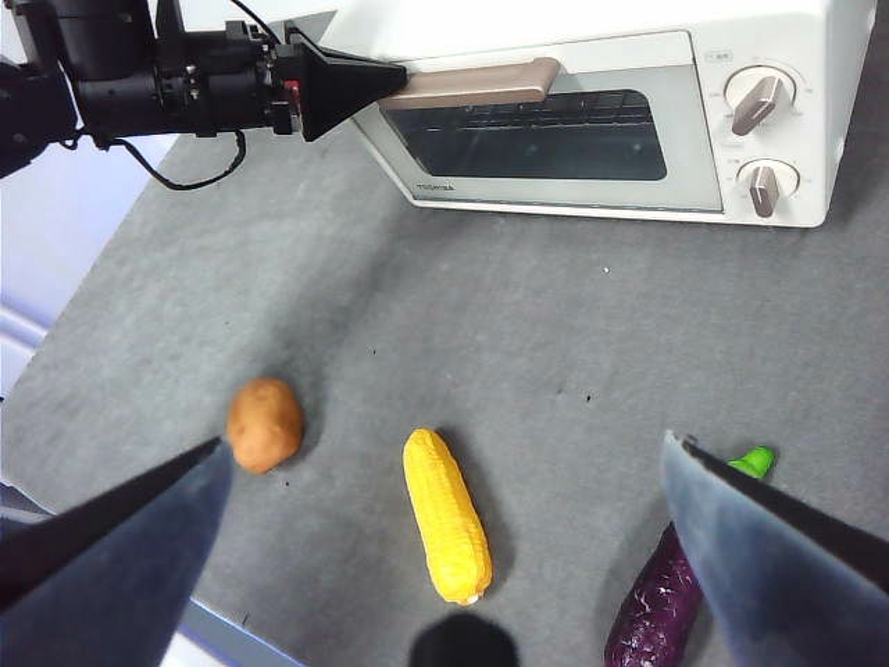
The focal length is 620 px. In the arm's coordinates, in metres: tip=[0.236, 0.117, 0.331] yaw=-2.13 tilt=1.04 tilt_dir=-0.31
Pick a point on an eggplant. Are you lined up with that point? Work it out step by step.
Eggplant: at (666, 610)
Where the gripper would land if it went straight down: (651, 655)
Gap right in the picture ≈ 0.013 m
Gap up in the picture ≈ 0.021 m
Picture right, in the arm's axes = (cos(yaw), sin(yaw)) = (cos(-2.13), sin(-2.13)) = (-0.531, -0.848)
Picture up, in the arm's axes = (-sin(yaw), cos(yaw)) = (0.848, -0.531)
Move = gap right * picture right + gap up * picture up = 0.013 * (-0.531, -0.848) + 0.021 * (0.848, -0.531) = (0.011, -0.022) m
Goal = tip + move = (0.236, 0.117) + (0.011, -0.022) = (0.247, 0.095) m
Distance to move = sqrt(0.011^2 + (-0.022)^2) = 0.025 m
Lined up (within 0.02 m)? 0.025 >= 0.02, so no
